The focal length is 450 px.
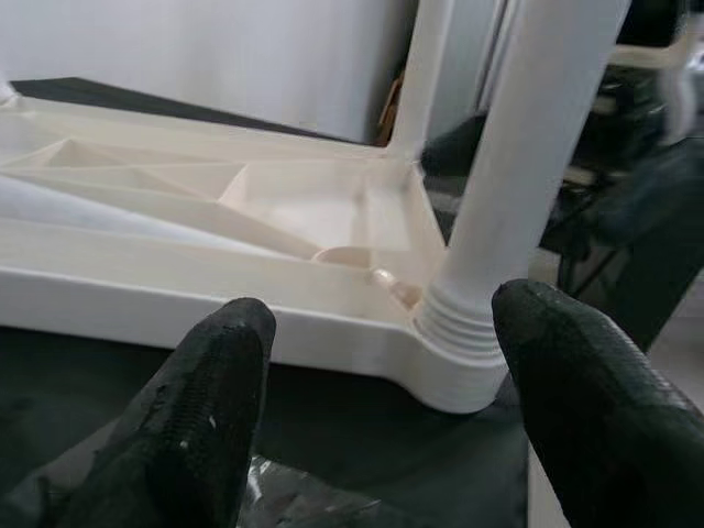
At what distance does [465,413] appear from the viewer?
0.688ft

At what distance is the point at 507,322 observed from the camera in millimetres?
91

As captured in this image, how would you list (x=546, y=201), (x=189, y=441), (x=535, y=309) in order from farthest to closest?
(x=546, y=201)
(x=535, y=309)
(x=189, y=441)

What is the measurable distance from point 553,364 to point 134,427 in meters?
0.064

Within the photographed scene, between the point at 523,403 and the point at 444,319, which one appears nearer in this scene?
the point at 523,403

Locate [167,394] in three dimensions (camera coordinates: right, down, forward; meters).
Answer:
(-0.027, 0.019, 0.064)

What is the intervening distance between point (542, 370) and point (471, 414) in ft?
0.466

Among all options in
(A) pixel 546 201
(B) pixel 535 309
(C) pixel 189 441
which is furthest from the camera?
(A) pixel 546 201

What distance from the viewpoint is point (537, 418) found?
0.260 ft

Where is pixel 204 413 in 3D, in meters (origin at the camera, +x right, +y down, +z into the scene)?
(-0.022, 0.021, 0.063)

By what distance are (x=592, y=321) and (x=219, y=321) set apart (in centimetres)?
6.4

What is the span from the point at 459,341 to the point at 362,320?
4.3 centimetres

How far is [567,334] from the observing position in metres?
0.071

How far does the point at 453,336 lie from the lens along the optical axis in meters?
0.195

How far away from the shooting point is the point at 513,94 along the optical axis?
15.6 centimetres

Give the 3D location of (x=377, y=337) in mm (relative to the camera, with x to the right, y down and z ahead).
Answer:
(10, 33, 204)

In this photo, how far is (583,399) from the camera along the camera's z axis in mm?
66

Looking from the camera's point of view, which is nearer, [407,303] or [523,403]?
[523,403]

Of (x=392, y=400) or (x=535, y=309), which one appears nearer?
(x=535, y=309)

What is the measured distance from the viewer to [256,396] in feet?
0.283

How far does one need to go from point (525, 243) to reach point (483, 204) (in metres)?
0.023

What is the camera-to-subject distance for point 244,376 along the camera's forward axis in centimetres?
7.9
